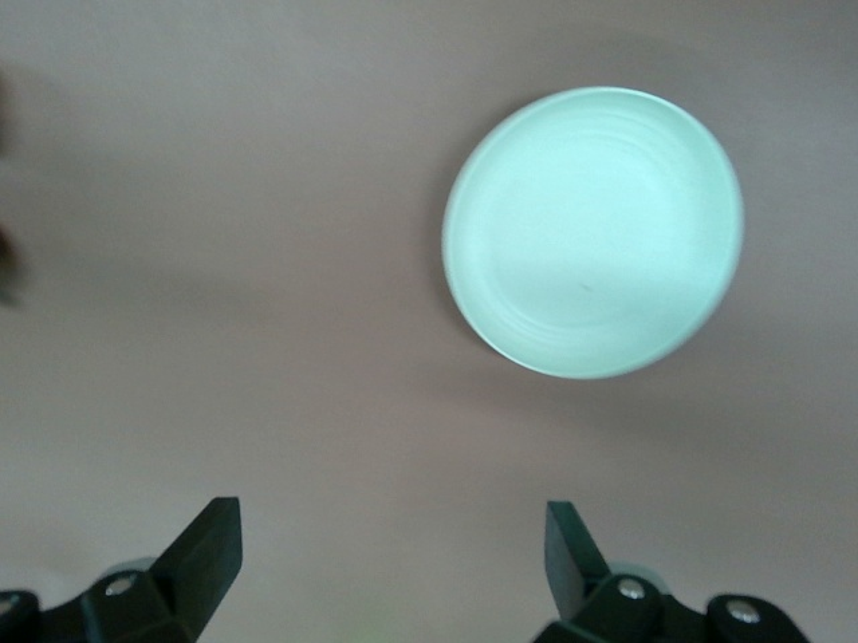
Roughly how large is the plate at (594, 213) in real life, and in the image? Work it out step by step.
Real size ≈ 23.1 cm
Edges: (443, 233), (742, 233)
Size in the image = 742 - 443 = 299 px
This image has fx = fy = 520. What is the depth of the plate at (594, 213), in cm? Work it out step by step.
Depth = focal length · real size / size in the image = 520 · 23.1 / 299 = 40.2 cm
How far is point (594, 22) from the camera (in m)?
0.377
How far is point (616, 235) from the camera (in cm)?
41.9
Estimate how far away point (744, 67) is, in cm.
38.2
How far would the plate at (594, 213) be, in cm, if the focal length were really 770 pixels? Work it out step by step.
Depth = focal length · real size / size in the image = 770 · 23.1 / 299 = 59.5 cm
